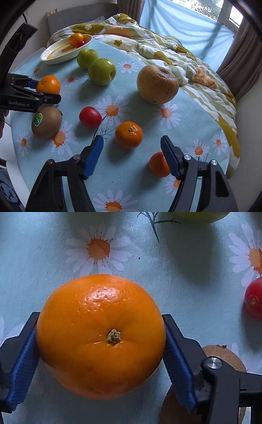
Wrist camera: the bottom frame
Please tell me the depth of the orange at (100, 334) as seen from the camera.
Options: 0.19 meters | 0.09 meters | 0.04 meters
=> 0.09 meters
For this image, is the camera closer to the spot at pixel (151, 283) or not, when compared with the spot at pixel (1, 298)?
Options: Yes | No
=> No
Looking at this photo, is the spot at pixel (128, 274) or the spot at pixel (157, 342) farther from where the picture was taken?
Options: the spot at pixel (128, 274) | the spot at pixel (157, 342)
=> the spot at pixel (128, 274)
